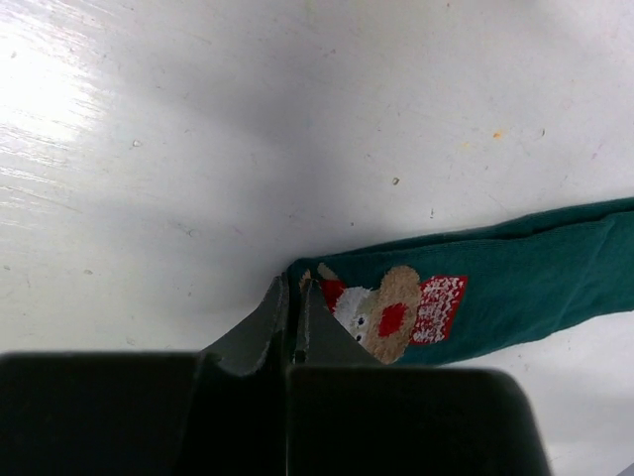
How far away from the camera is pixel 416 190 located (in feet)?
0.494

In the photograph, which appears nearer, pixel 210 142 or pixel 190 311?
pixel 210 142

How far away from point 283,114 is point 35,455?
0.347ft

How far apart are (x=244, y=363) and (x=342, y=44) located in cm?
9.2

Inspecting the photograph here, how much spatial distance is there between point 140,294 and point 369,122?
0.101 meters

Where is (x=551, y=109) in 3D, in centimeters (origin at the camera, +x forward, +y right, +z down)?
(14.8, 9.1, -5.0)

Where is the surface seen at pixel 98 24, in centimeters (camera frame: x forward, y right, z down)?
(9.3, -5.3, -5.2)

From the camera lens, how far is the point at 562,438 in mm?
380

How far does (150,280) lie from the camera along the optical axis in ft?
0.453

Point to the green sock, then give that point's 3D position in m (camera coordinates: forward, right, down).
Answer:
(525, 273), at (0.185, 0.101, 0.016)

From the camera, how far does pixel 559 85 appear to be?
142mm

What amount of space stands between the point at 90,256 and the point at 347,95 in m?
0.098

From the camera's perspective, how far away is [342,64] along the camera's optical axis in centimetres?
11.6

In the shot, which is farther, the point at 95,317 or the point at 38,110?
the point at 95,317

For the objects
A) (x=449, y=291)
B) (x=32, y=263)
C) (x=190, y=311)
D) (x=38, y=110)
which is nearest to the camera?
(x=38, y=110)

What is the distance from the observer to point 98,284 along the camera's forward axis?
0.133 metres

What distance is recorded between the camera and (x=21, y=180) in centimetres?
10.7

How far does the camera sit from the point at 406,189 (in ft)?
0.488
